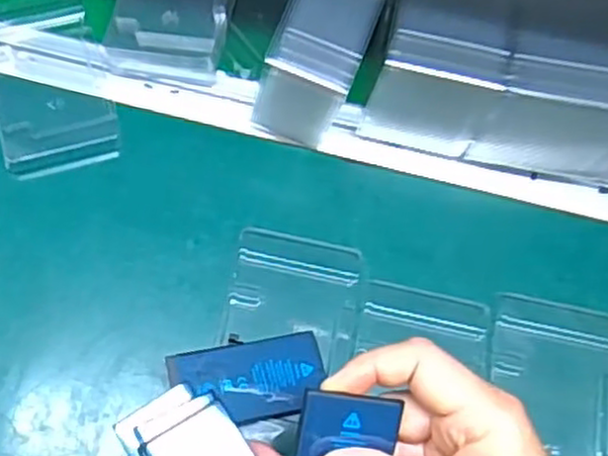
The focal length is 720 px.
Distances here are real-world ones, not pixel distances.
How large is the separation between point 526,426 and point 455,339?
0.14 meters

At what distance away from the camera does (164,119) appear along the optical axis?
484 millimetres

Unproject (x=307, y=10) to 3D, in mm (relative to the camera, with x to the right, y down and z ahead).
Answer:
(0, -126, 431)

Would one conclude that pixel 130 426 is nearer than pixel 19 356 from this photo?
Yes

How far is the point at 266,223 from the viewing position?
458 mm

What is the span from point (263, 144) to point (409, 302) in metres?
0.14

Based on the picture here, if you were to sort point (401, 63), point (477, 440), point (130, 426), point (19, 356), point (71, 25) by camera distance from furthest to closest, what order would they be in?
point (71, 25) → point (401, 63) → point (19, 356) → point (130, 426) → point (477, 440)

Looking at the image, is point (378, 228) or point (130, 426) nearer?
point (130, 426)

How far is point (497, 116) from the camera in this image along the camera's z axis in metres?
0.46

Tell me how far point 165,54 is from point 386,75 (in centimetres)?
14.9

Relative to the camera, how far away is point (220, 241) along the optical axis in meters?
0.45

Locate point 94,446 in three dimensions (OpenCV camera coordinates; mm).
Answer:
(-119, 124, 393)

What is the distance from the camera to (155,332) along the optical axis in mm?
422

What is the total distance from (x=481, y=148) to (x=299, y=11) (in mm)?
147

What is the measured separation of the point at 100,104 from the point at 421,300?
0.24m

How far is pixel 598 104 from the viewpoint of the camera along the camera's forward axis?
0.44 meters

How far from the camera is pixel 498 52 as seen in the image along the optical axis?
1.467 feet

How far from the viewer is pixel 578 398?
1.475ft

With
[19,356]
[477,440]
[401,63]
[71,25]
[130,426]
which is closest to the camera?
[477,440]

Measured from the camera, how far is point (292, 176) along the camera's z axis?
1.567 ft

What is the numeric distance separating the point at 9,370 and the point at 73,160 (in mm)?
141

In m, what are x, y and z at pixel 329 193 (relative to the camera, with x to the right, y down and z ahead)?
(0.014, -0.022, 0.475)

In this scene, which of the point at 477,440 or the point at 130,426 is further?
the point at 130,426
